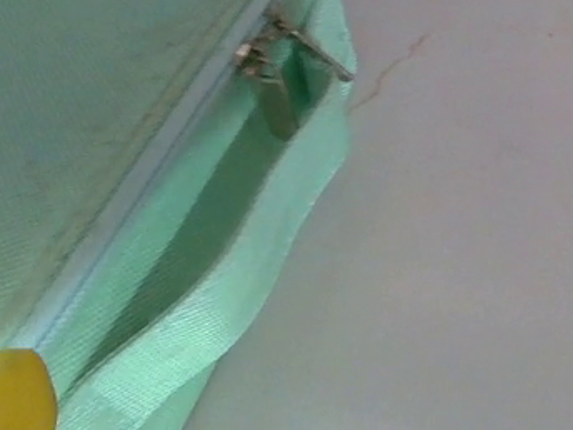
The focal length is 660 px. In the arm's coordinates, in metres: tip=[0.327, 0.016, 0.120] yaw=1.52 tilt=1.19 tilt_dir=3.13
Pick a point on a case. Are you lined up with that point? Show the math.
Case: at (19, 74)
Spot straight below the gripper: below the picture
Error right in the picture ≈ -0.101 m
Error up in the picture ≈ 0.097 m
Picture right, in the arm's axes = (cos(yaw), sin(yaw)) = (cos(1.52), sin(1.52)) = (0.051, 0.999)
Picture up, in the arm's axes = (-sin(yaw), cos(yaw)) = (-0.999, 0.051)
Move = error right * picture right + error up * picture up = -0.101 * (0.051, 0.999) + 0.097 * (-0.999, 0.051) = (-0.102, -0.096) m
Target = tip + move = (0.327, 0.016) + (-0.102, -0.096) = (0.225, -0.080) m
Distance to move = sqrt((-0.102)^2 + (-0.096)^2) = 0.140 m
Lined up (within 0.02 m)? 0.140 >= 0.02, so no
